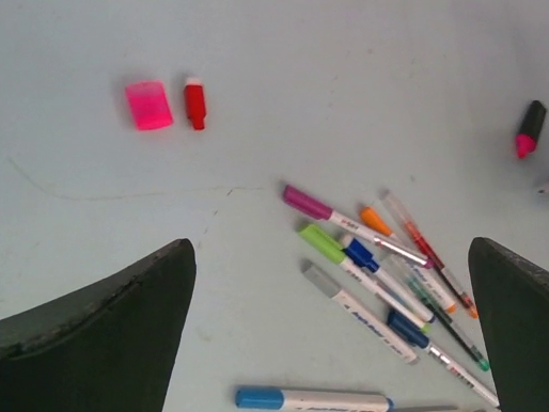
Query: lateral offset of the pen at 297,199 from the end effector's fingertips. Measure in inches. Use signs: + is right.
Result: -1.2
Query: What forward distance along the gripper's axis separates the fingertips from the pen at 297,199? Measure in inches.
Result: 5.6
